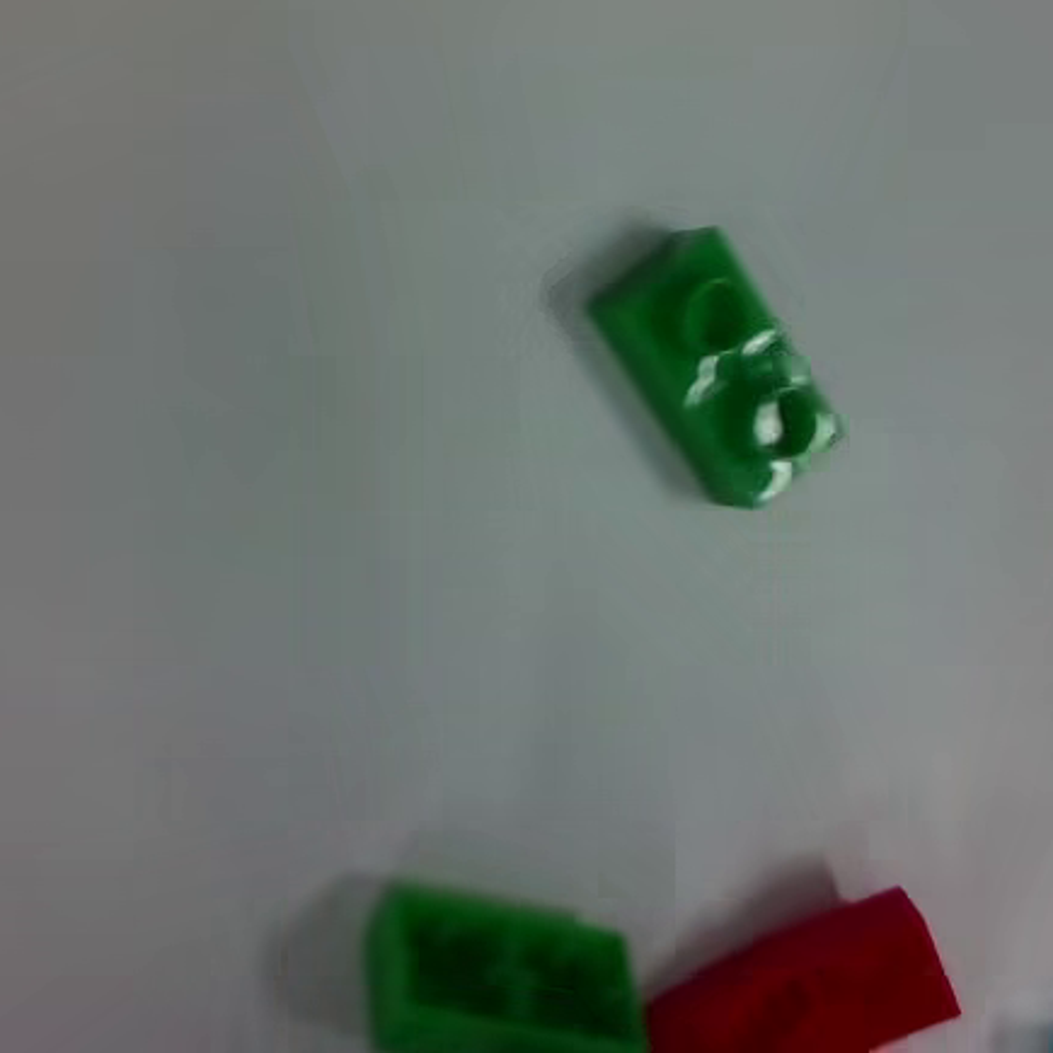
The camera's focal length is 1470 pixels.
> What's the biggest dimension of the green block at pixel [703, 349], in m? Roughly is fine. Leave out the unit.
0.03
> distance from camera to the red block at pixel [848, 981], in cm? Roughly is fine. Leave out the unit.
18
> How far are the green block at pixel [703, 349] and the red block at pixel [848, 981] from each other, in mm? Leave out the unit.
81
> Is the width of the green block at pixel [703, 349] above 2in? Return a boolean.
False
